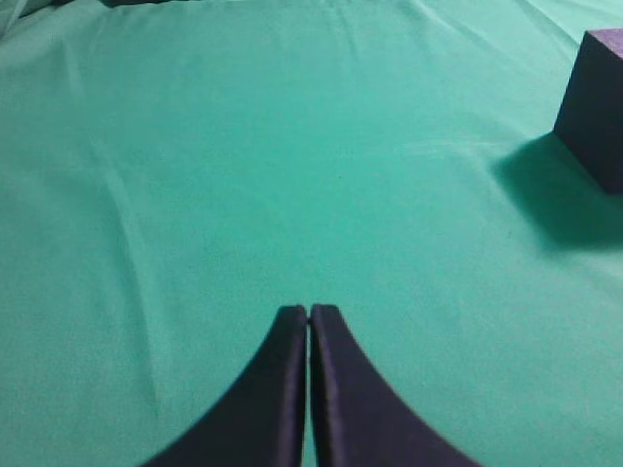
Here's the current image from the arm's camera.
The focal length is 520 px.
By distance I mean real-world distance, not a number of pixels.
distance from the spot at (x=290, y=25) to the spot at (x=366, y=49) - 9.9 centimeters
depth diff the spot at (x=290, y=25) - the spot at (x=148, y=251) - 22.9 centimeters
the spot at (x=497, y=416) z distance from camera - 23.3 centimeters
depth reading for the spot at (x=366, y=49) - 50.5 centimeters
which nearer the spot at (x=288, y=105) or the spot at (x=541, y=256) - The spot at (x=541, y=256)
